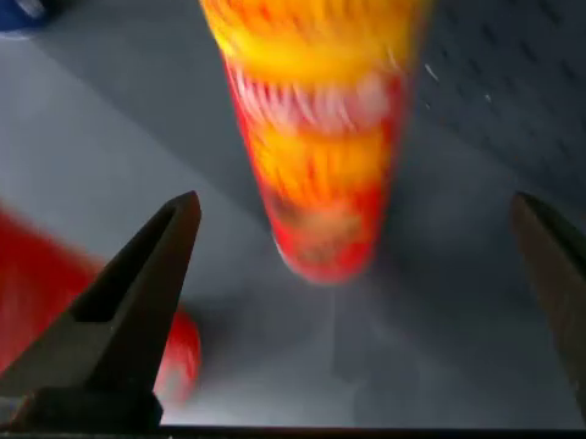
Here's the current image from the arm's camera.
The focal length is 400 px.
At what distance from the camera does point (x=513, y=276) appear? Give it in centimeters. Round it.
The depth is 26 centimeters.

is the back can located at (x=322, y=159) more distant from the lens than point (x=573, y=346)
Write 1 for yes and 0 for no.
1

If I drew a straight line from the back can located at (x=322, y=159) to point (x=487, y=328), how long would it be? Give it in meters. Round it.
roughly 0.17 meters

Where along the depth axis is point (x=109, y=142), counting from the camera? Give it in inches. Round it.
13 inches.

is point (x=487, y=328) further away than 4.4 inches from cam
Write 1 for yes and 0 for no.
1

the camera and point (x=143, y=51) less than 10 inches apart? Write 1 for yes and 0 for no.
0

